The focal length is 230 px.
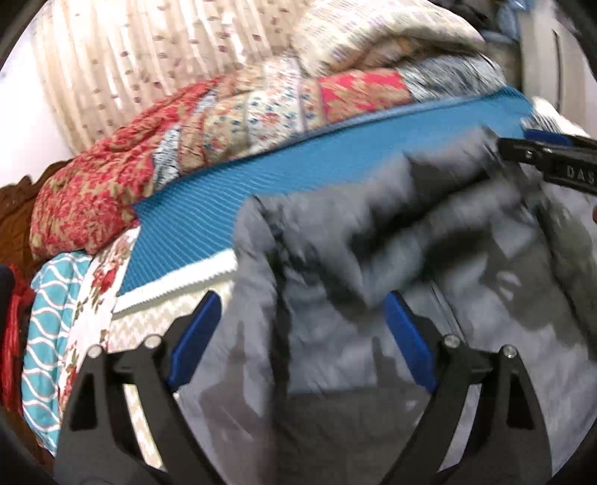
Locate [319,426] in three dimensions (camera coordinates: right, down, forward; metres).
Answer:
(0.015, 0.157, 0.144)

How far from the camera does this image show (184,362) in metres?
0.066

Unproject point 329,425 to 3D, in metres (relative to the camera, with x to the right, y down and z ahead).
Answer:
(0.023, 0.155, 0.143)

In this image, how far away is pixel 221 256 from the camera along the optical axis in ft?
1.086

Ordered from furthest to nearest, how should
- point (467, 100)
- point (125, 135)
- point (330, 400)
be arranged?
point (125, 135), point (467, 100), point (330, 400)

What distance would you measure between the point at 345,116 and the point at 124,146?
32.08 inches

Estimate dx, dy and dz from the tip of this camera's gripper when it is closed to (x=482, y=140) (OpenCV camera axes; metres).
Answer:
(0.147, -0.115, 0.001)

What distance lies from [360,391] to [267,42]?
1243 millimetres

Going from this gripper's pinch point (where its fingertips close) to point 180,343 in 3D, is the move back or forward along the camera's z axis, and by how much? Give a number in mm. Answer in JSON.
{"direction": "back", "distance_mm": 62}

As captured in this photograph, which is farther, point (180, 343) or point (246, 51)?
point (246, 51)

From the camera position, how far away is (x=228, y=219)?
1.277ft

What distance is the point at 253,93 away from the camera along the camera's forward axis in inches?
19.42

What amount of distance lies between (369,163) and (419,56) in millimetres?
473

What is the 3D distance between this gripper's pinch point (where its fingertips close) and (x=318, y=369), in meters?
0.095

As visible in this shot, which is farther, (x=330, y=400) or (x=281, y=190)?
(x=281, y=190)

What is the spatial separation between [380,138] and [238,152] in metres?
0.320

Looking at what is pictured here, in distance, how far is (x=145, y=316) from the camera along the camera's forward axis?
29.4cm

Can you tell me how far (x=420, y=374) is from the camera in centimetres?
6.5

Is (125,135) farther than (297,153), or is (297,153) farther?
(125,135)

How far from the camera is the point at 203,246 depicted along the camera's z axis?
362 mm

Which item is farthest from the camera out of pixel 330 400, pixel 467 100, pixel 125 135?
pixel 125 135

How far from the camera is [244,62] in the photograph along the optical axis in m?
0.826

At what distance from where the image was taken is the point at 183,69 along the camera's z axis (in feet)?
2.456

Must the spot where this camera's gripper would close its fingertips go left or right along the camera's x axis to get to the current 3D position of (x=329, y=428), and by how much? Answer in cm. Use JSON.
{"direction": "right", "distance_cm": 2.3}

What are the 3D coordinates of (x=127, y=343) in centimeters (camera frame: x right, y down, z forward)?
(-28.6, 17.2, 26.6)

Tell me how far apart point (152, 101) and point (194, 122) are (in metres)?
0.665

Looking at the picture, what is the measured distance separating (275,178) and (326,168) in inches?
3.85
